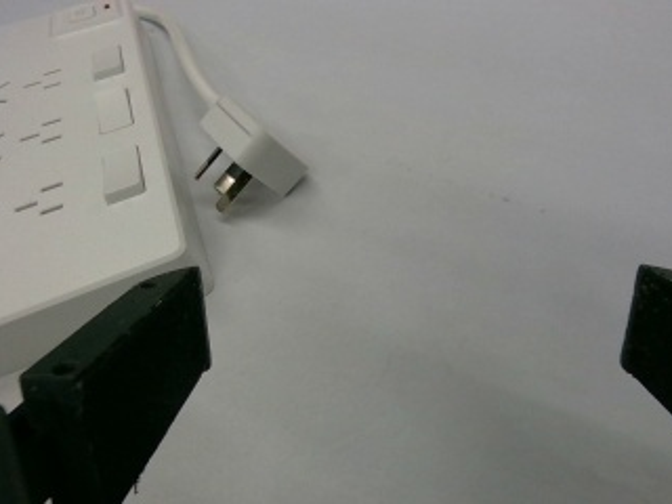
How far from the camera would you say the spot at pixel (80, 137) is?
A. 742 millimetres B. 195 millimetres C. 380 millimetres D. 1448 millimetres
B. 195 millimetres
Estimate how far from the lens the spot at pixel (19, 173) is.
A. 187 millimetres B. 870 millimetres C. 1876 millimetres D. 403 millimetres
A. 187 millimetres
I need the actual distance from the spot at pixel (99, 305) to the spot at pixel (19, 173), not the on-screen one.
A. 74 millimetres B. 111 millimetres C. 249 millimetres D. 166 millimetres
A. 74 millimetres
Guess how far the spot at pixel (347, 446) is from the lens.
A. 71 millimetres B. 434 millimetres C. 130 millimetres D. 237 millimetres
C. 130 millimetres
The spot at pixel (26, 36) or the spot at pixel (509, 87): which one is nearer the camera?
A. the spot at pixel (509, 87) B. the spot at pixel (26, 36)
A. the spot at pixel (509, 87)
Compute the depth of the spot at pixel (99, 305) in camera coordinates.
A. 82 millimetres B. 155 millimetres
B. 155 millimetres
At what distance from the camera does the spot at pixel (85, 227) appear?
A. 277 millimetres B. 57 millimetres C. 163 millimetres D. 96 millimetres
C. 163 millimetres
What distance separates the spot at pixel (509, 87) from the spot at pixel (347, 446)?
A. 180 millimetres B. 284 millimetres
A. 180 millimetres
